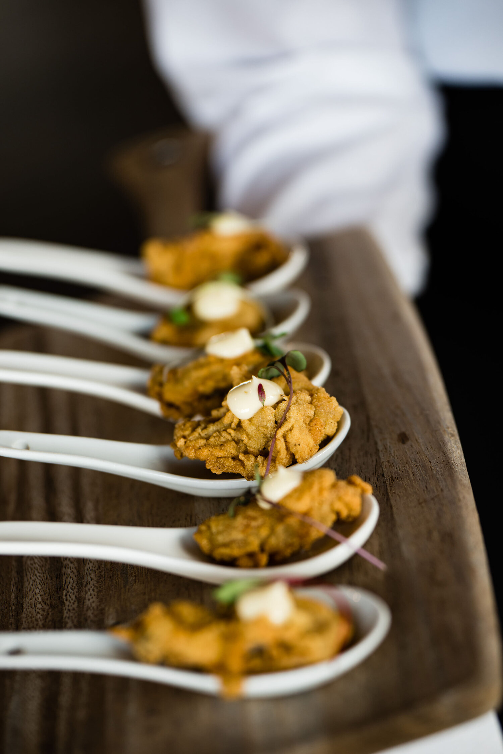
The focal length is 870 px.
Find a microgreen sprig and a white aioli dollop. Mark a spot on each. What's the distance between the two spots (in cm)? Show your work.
Microgreen sprig: at (235, 590), depth ≈ 24.6 cm
White aioli dollop: at (267, 603), depth ≈ 23.8 cm
Offset across the image ≈ 0.9 cm
Depth offset = 24.6 − 23.8 = 0.8 cm
Total distance = √(offset across the image² + depth offset²) = √(0.9² + 0.8²) = 1.2 cm
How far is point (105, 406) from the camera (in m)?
0.379
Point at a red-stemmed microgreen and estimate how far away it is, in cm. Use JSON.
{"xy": [285, 373], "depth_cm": 30.7}
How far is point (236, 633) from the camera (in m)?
0.239
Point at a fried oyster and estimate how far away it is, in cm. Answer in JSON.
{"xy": [237, 639], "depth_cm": 23.8}
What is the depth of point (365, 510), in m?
0.267
